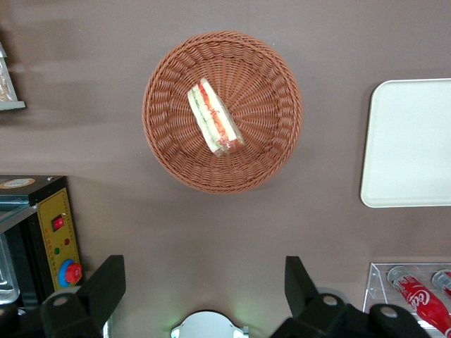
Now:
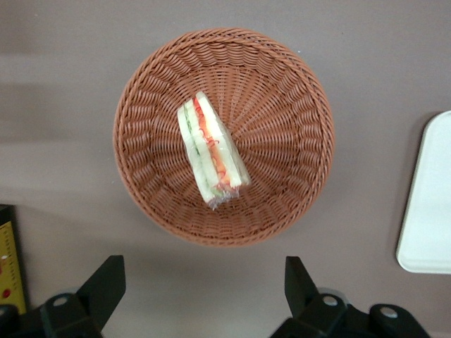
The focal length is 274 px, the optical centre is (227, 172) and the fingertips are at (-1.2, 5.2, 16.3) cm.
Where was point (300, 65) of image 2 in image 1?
[273, 54]
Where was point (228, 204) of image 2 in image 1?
[229, 163]
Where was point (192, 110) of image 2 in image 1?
[198, 92]
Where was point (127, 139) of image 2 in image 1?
[152, 117]
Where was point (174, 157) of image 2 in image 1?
[186, 129]
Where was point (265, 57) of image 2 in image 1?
[248, 50]
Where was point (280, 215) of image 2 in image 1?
[267, 166]
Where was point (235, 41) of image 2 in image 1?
[225, 40]
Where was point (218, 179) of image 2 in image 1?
[220, 136]
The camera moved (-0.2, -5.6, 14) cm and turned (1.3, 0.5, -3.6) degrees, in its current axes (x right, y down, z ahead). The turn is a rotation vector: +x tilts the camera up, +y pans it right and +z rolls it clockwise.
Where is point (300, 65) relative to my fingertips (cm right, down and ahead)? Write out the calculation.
In image 1: (273, 54)
Lens distortion: small
Corrected for the turn = (273, 54) rotated by (-1.3, -0.5, 3.6) degrees = (277, 64)
Shift in x = 277 - 300 = -23 px
Pixels from centre = 277 - 227 = 50 px
Depth = (focal length * move right - pixels from centre * move ahead) / shift = (274 * (-0.2) - 50 * 14) / (-23) = (-54.8 - 700) / (-23) = -754.8 / (-23) = 32.8 cm
Right of the camera: about 8.8 cm
Down from the camera: about -13.0 cm
From the fingertips = (right, down, depth) - fingertips = (8.8, -13.0, 32.8) - (-1.2, 5.2, 16.3) = (10.0, -18.2, 16.5) cm
Is that point where the fingertips would close? no
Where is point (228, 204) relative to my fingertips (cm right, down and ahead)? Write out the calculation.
In image 1: (229, 163)
Lens distortion: small
Corrected for the turn = (229, 163) rotated by (-1.3, -0.5, 3.6) degrees = (227, 169)
Shift in y = 169 - 204 = -35 px
Pixels from centre = 169 - 172 = -3 px
Depth = (focal length * move down - pixels from centre * move ahead) / shift = (274 * (-5.6) - (-3) * 14) / (-35) = (-1534.4 - (-42)) / (-35) = -1492.4 / (-35) = 42.6 cm
Right of the camera = (x - centre x) * depth / focal length = (228 - 227) * 42.6 / 274 = 0.2 cm
Down from the camera = (y - centre y) * depth / focal length = (204 - 172) * 42.6 / 274 = 5.0 cm
From the fingertips = (right, down, depth) - fingertips = (0.2, 5.0, 42.6) - (-1.2, 5.2, 16.3) = (1.4, -0.2, 26.3) cm
Is that point where the fingertips would close? no
